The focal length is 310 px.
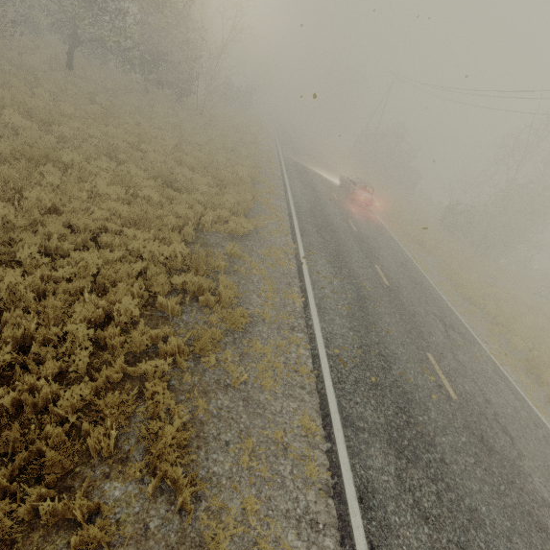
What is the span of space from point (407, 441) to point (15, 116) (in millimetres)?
14075

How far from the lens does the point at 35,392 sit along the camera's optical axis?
13.2ft

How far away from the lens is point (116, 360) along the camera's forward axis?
195 inches

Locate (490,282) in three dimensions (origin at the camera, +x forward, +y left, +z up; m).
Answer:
(19.86, -13.88, -0.48)

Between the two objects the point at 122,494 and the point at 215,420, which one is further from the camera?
the point at 215,420

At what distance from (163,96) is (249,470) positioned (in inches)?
1077

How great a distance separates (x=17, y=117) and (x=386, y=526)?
1445 centimetres

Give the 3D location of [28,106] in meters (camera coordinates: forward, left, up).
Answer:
(10.87, 8.83, 6.05)

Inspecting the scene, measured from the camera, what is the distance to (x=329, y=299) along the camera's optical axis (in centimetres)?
925

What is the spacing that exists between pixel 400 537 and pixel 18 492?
497 cm

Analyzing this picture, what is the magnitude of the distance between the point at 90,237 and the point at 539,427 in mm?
12769

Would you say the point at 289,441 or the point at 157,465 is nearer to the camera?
the point at 157,465

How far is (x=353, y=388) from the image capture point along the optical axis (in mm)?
6625

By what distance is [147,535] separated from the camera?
3.56 metres

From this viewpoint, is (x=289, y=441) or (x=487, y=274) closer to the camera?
(x=289, y=441)

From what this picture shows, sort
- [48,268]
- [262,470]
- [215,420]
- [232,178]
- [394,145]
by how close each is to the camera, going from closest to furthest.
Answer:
[262,470]
[215,420]
[48,268]
[232,178]
[394,145]

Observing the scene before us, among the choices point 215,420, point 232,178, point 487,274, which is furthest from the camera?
point 487,274

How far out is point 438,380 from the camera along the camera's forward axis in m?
8.05

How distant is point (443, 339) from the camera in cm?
1016

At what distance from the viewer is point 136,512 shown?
369 centimetres

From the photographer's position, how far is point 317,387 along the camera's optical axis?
640 centimetres

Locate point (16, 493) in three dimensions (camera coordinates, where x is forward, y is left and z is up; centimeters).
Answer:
(352, 293, -248)
